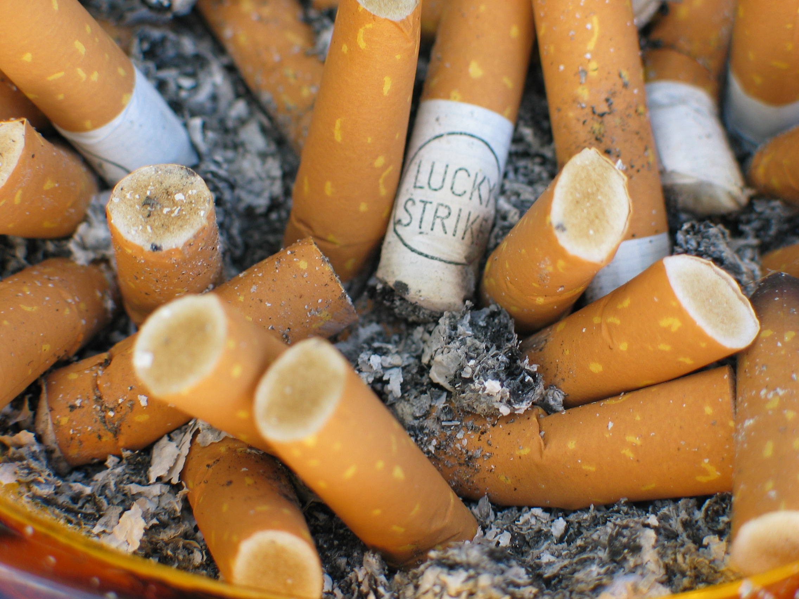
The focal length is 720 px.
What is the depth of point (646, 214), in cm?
6.1
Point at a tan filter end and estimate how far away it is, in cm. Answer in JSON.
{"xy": [713, 300], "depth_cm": 4.9}
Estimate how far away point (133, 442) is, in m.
0.056
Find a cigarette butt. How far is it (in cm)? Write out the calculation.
Pixel: (602, 447)
Edges: (442, 471), (732, 430)
Apparent span = sqrt((732 - 442)^2 + (471 - 430)^2) = 293 px
Real span: about 2.2 cm
Depth = focal length * real span / apparent span = 720 * 2.2 / 293 = 5.4 cm
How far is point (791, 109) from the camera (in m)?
0.068
